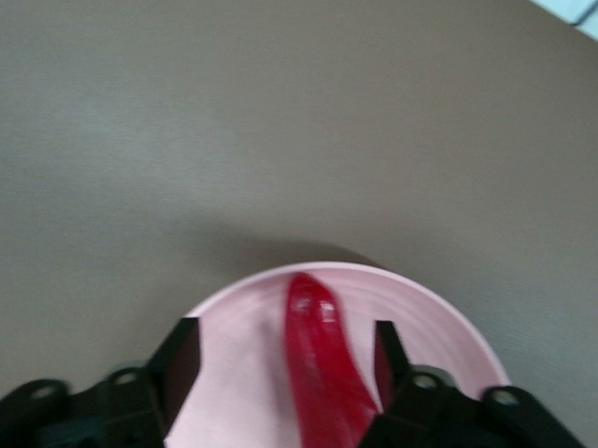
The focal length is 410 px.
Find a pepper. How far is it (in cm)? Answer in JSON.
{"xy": [325, 357], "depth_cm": 19.1}
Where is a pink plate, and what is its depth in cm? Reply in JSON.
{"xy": [448, 330], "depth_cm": 21.2}
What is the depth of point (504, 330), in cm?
23.4
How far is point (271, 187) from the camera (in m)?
0.23
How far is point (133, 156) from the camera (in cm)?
22.3
